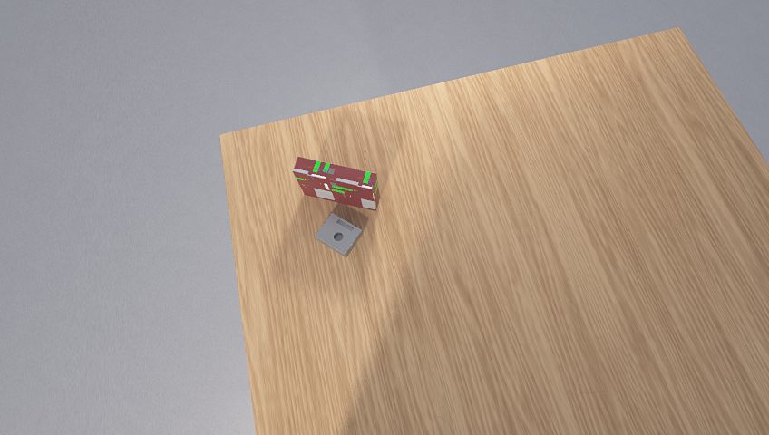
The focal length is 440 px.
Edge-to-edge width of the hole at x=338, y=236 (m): 0.018
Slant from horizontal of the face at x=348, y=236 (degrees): 1
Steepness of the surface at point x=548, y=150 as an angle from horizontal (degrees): 0
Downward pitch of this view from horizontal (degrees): 68
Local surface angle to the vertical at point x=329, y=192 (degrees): 0
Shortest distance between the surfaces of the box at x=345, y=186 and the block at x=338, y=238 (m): 0.031
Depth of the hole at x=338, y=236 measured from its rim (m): 0.014
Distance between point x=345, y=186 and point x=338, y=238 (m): 0.113
